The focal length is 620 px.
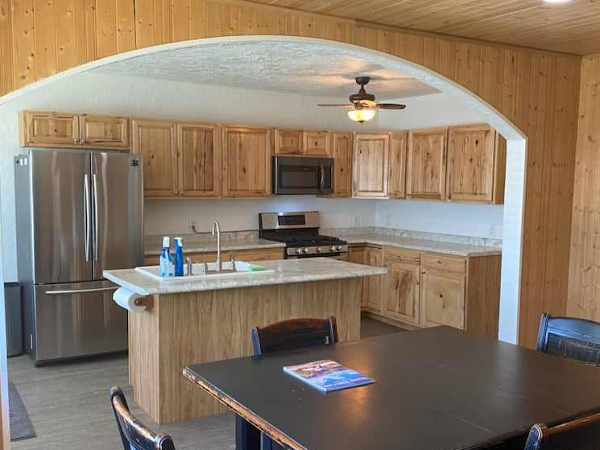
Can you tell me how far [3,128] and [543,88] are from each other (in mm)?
4367

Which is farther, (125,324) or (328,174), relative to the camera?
(328,174)

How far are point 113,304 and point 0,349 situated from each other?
246 cm

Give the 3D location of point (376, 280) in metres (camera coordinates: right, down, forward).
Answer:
(0.84, 0.61, 6.74)

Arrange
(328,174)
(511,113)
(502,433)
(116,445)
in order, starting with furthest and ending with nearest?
(328,174) > (511,113) > (116,445) > (502,433)

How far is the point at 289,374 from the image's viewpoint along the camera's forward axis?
89.4 inches

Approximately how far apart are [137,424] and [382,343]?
4.61ft

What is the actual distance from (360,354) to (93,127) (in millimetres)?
3676

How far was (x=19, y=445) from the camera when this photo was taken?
356 cm

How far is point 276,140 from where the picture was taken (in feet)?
21.3

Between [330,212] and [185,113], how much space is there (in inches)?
85.7

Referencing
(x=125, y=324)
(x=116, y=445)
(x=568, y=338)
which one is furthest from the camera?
(x=125, y=324)

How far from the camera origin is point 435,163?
20.6ft

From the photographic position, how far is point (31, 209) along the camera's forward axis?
4.84 m

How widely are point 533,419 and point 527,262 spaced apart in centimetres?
280

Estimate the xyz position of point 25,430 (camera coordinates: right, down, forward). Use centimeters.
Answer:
(-170, 127, 377)

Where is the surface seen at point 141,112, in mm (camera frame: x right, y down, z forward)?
(-1529, -1084, 5985)

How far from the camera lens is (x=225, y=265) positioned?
455 centimetres

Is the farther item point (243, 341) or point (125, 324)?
point (125, 324)

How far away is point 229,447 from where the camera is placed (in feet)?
11.6

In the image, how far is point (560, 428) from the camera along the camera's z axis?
161cm

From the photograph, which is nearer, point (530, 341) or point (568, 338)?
point (568, 338)

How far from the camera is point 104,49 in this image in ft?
9.55
